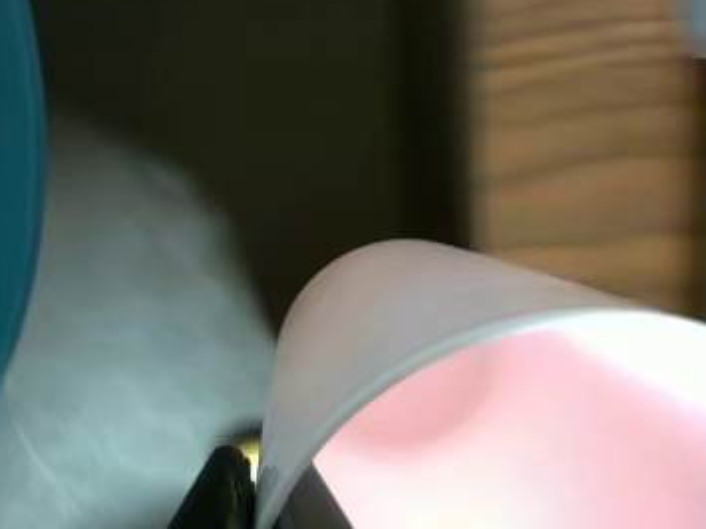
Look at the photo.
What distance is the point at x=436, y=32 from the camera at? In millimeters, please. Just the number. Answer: 165
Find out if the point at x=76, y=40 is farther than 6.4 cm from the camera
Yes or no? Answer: Yes
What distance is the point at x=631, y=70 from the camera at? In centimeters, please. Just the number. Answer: 19.5
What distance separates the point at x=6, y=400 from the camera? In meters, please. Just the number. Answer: 0.141
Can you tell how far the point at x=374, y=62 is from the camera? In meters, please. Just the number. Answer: 0.159
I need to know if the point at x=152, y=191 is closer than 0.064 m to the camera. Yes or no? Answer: No
